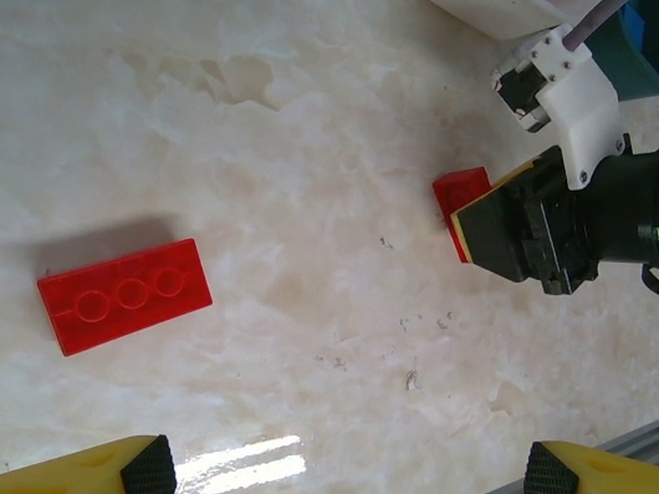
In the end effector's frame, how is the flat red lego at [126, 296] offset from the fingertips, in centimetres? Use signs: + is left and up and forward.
+9.4, -2.2, +11.1
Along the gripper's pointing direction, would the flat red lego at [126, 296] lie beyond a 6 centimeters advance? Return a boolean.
True
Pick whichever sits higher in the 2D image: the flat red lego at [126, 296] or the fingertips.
The flat red lego at [126, 296]
